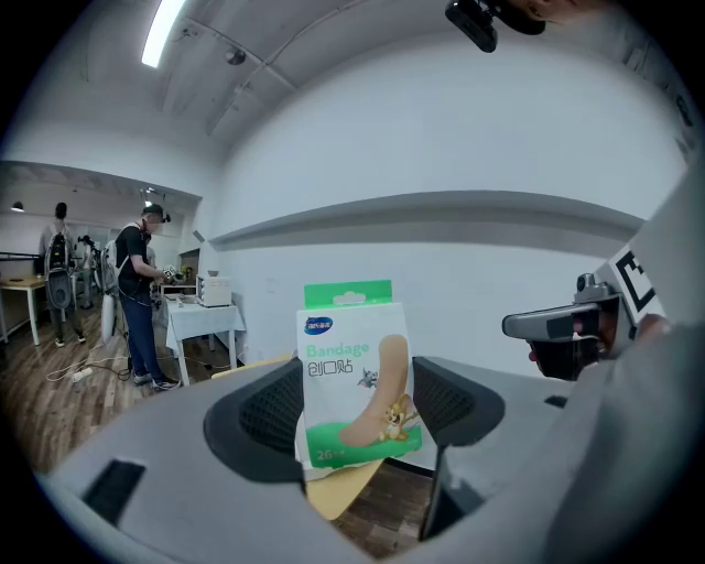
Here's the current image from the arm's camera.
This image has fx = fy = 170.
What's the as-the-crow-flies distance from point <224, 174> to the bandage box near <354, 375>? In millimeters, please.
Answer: around 2915 mm
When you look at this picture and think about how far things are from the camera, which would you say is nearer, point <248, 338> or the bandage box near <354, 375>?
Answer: the bandage box near <354, 375>
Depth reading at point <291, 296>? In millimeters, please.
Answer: around 1087 mm
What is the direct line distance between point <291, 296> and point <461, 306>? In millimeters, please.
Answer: around 989 mm
